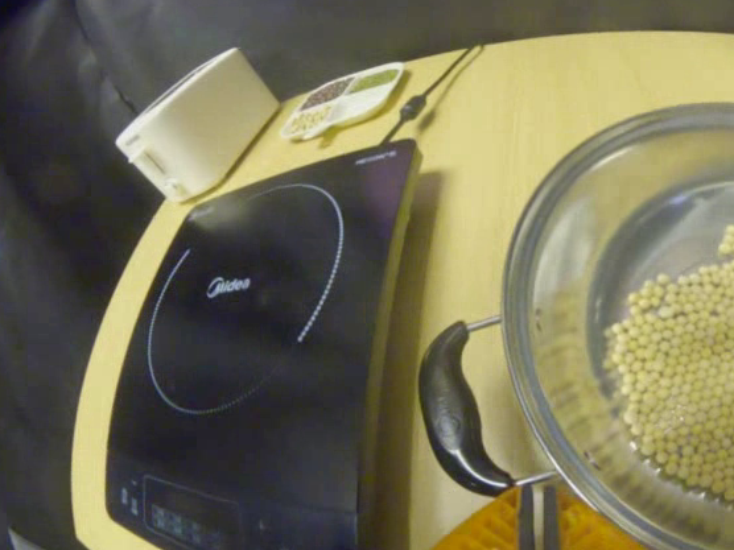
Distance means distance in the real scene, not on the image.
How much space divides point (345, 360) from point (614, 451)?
0.451ft

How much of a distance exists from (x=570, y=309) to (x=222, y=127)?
1.686ft

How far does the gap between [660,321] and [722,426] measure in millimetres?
72

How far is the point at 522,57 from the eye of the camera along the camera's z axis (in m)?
0.443

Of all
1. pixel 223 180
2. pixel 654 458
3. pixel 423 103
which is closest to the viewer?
pixel 654 458

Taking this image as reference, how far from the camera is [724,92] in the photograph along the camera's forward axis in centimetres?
26.9

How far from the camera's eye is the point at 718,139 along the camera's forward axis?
0.546 feet

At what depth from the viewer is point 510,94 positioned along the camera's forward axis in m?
0.392

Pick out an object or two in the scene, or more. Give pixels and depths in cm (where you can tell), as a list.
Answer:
- white toaster (197,120)
- black induction cooktop (259,352): 24.1 cm
- small divided dish (342,99): 50.1 cm
- steel pot (547,275): 17.6 cm

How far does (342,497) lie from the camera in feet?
0.551

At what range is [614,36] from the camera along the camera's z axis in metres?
0.408

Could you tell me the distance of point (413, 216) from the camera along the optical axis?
0.332 meters

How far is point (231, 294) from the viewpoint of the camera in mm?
286

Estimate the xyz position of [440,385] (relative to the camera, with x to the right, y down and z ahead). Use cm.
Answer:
(2.8, 5.0, 16.3)

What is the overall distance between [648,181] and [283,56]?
0.566 m

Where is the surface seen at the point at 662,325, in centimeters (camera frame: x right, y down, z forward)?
(14.8, 2.7, 17.6)

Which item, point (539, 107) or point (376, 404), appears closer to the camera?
point (376, 404)

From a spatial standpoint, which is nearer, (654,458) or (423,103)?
(654,458)
